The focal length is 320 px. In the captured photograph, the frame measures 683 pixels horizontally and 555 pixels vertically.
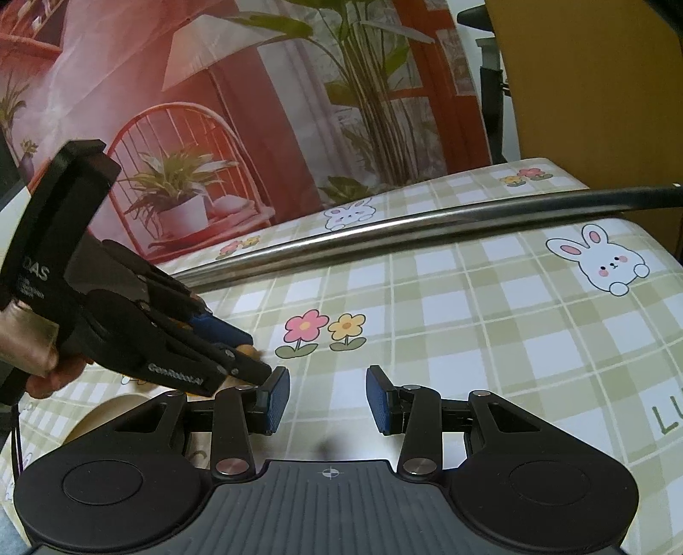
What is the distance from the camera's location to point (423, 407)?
0.085 meters

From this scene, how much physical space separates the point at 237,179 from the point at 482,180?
51.6 cm

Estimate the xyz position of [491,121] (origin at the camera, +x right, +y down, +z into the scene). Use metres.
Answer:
(0.457, -0.499, 0.710)

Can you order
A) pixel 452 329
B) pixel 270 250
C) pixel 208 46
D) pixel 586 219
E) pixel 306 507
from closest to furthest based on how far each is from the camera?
pixel 306 507 → pixel 452 329 → pixel 586 219 → pixel 270 250 → pixel 208 46

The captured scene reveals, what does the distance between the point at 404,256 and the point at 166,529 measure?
299 mm

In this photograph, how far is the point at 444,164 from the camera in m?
0.603

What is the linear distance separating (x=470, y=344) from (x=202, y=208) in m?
0.698

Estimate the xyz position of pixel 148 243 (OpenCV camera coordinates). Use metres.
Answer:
(-0.501, -0.155, 0.780)

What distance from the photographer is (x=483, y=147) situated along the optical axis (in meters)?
0.566

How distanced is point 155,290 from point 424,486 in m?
0.221

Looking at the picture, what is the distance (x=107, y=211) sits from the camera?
2.337 ft

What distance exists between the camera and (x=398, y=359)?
0.216m

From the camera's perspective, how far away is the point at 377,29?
1.450 feet

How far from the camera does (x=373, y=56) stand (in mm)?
481

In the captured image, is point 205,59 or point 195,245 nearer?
point 205,59

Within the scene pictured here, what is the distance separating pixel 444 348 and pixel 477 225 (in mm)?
144

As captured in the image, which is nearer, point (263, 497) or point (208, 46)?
point (263, 497)

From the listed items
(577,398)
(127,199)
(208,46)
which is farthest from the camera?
(127,199)

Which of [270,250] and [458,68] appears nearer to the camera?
[270,250]

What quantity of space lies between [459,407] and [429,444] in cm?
2.7

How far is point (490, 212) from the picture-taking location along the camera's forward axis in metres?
0.274

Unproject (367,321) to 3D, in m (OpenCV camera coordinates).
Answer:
(0.031, 0.018, 0.257)

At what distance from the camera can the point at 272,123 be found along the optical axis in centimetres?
58.4
